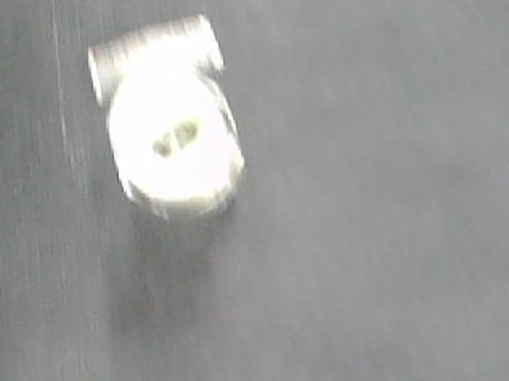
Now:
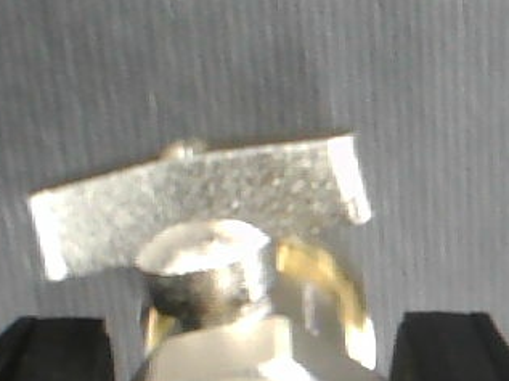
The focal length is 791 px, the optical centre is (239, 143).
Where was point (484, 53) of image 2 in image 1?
[325, 56]
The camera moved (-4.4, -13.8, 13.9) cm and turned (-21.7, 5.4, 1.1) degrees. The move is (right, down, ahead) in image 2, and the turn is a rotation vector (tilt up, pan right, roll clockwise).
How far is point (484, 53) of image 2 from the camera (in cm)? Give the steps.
Match in image 1: (325, 56)
Lens distortion: small
Corrected for the turn = (325, 56) rotated by (21.7, -5.4, -1.1) degrees = (250, -277)
Shift in y = -277 - 53 = -330 px
Pixels from centre = -277 - 143 = -420 px
Depth = (focal length × move down - pixels from centre × move ahead) / shift = (791 × (-13.8) - (-420) × 13.9) / (-330) = (-10915.8 - (-5838)) / (-330) = -5077.8 / (-330) = 15.4 cm
